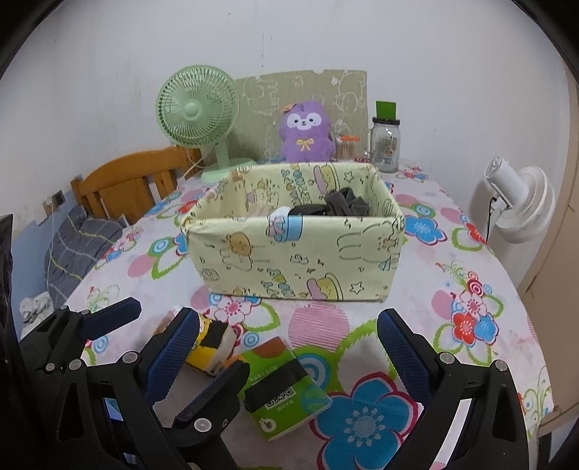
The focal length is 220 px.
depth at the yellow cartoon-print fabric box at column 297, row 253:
0.180 metres
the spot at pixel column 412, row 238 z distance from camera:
0.287 metres
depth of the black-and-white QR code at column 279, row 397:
0.128 metres
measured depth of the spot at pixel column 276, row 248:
0.179 metres
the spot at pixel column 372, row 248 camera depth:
0.167 metres
